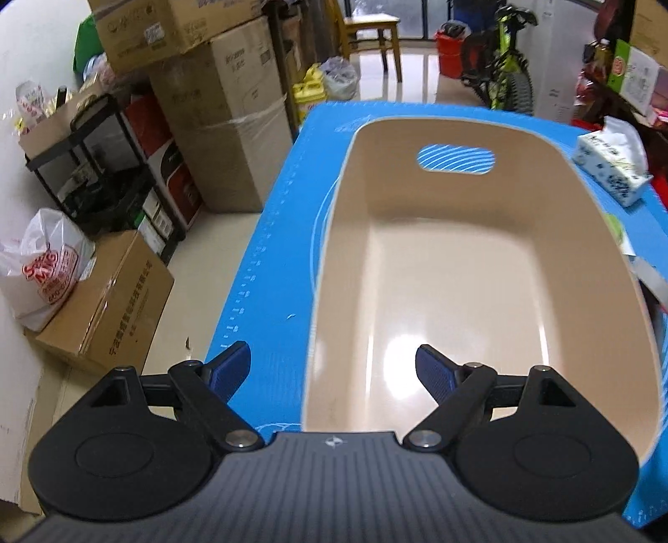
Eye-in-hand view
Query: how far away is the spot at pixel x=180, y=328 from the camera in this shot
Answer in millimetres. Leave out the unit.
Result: 820
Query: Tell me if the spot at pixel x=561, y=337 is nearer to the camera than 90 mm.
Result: No
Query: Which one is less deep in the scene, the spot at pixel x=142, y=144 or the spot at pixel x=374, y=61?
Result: spot at pixel x=142, y=144
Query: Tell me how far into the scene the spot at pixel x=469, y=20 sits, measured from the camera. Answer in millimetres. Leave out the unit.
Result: 1417
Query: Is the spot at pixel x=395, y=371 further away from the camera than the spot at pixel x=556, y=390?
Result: Yes
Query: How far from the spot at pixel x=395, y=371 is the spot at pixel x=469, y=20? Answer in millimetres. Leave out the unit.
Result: 2280
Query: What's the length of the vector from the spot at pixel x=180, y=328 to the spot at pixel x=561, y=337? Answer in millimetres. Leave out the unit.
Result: 894
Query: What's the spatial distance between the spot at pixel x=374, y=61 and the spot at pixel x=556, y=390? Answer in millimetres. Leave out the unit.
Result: 2686
